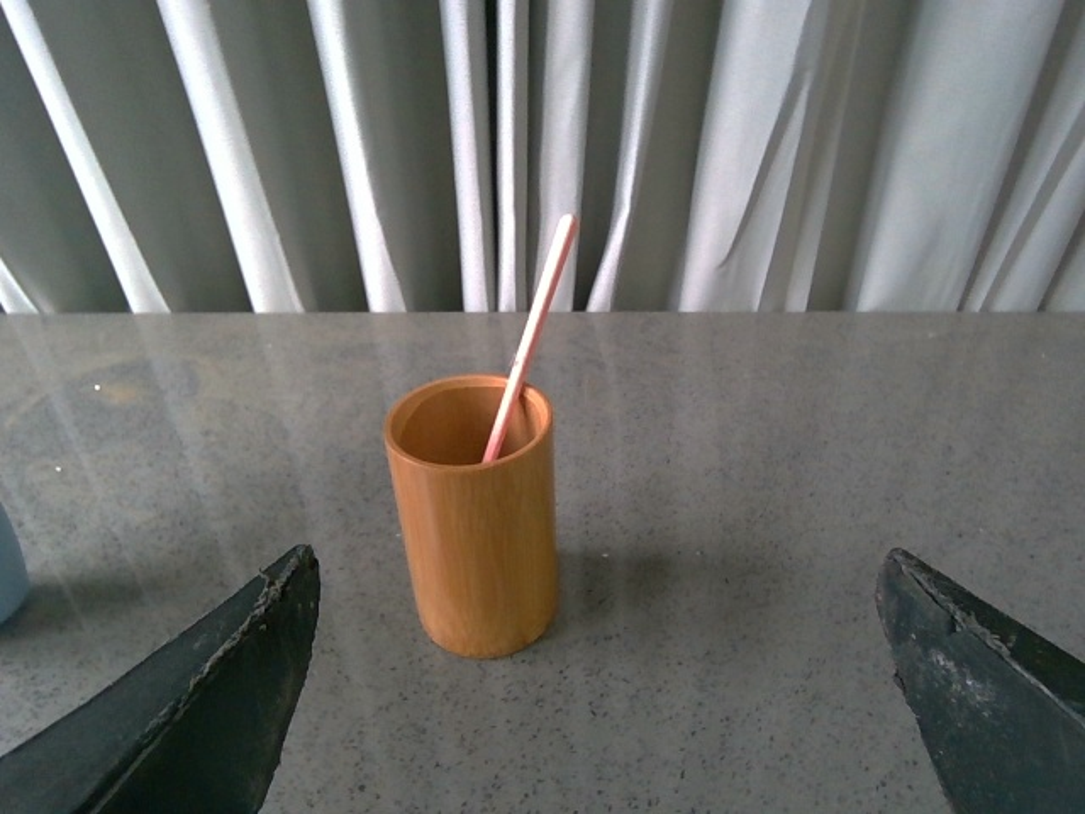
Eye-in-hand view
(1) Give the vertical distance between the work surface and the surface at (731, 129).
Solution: about 18.5 cm
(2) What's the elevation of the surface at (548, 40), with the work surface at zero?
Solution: about 25.6 cm
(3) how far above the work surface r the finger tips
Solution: about 23.6 cm
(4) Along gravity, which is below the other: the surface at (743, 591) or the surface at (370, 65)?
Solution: the surface at (743, 591)
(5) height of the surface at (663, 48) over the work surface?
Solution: about 24.8 cm
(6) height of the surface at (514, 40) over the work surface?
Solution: about 25.7 cm
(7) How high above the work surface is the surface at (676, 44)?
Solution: about 25.0 cm
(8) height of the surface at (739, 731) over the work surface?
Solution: about 0.0 cm
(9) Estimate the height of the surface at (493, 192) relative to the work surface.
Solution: about 12.2 cm
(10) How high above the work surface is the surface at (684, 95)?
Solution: about 20.8 cm
